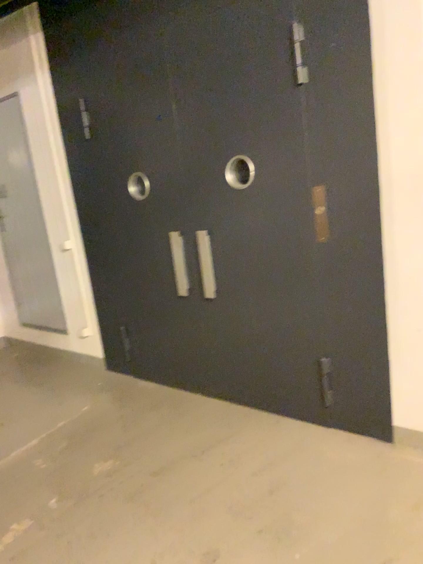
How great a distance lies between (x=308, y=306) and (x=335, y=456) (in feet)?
2.69

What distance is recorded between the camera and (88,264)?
407 cm

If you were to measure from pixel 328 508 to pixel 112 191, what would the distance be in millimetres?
2598

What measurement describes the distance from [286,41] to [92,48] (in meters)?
1.61

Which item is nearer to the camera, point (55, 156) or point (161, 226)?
point (161, 226)

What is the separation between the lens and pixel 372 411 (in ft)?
8.57

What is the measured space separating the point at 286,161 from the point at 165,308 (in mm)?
1500

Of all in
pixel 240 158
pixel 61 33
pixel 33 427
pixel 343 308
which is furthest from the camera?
pixel 61 33

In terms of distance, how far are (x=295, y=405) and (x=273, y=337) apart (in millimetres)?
454

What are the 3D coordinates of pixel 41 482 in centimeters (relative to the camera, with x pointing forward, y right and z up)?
(261, -93, -114)

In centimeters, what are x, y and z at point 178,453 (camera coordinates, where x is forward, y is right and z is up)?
(273, -19, -103)

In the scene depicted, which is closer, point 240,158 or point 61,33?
point 240,158

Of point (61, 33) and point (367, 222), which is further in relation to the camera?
point (61, 33)

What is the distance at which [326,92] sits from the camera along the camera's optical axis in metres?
2.35

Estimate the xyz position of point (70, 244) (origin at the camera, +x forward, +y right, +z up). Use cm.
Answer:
(414, -123, 27)

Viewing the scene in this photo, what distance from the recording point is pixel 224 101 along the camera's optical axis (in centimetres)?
275

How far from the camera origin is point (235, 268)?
3012mm

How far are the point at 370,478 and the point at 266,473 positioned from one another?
509mm

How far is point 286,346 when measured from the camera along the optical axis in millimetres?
2908

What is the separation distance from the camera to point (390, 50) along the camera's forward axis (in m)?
2.11

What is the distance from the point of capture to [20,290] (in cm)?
488

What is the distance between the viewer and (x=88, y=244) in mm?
3990

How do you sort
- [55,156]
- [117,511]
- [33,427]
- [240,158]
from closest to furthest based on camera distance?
[117,511] → [240,158] → [33,427] → [55,156]
